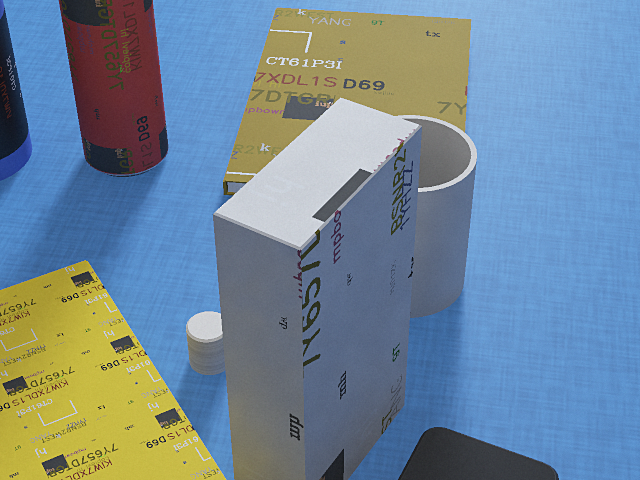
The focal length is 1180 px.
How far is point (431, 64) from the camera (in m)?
0.81
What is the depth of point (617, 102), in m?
0.80
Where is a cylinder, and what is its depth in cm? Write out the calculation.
Position in the image: (206, 343)
Edge pixels: (202, 312), (207, 374)
Apparent size = sqrt((207 - 202)^2 + (374 - 312)^2) = 62 px
Actual size ≈ 3.2 cm
Distance from the camera = focal length * actual size / apparent size = 1180 * 3.2 / 62 = 60.9 cm
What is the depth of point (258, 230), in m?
0.43
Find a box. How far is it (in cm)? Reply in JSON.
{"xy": [319, 295], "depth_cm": 45.1}
